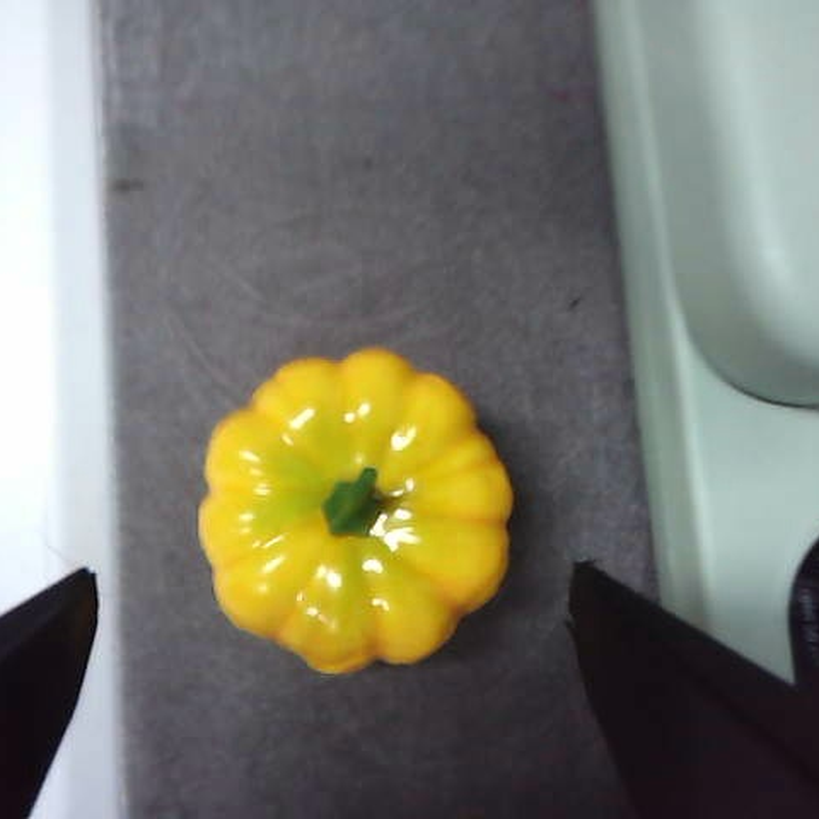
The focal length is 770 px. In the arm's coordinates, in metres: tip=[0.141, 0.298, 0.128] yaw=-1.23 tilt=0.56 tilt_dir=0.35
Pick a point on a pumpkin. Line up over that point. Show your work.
Pumpkin: pixel (355, 505)
Going straight down, the gripper lands at: (336, 581)
Offset right in the image ≈ 0.004 m
Offset up in the image ≈ 0.017 m
Image right, in the arm's axes = (cos(yaw), sin(yaw)) = (cos(-1.23), sin(-1.23)) = (0.334, -0.942)
Image up, in the arm's axes = (-sin(yaw), cos(yaw)) = (0.942, 0.334)
Move = offset right · image right + offset up · image up = 0.004 · (0.334, -0.942) + 0.017 · (0.942, 0.334) = (0.017, 0.002) m
Target = tip + move = (0.141, 0.298) + (0.017, 0.002) = (0.158, 0.300) m
Length of the move = √(0.017² + 0.002²) = 0.017 m
Lined up before the move (within 0.02 m)? 0.017 < 0.02, so yes
